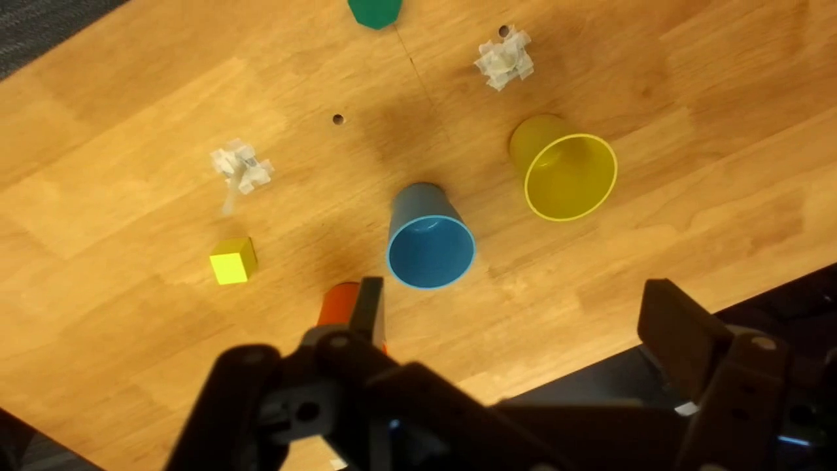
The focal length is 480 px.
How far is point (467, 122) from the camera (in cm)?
44.0
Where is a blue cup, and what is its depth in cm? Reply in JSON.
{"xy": [432, 254], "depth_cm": 45.9}
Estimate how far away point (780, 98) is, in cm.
46.5
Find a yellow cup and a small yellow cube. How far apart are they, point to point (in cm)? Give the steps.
Yellow cup: pixel (571, 176), depth: about 43.5 cm
Small yellow cube: pixel (231, 262), depth: about 45.6 cm
Difference in the image plane: about 32.6 cm
Depth difference = 45.6 - 43.5 = 2.1 cm
Straight-line distance = sqrt(difference in the image plane^2 + depth difference^2) = sqrt(32.6^2 + 2.1^2) = 32.7 cm
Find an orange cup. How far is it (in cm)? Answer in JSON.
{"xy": [337, 305], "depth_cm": 48.1}
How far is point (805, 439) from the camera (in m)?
0.12
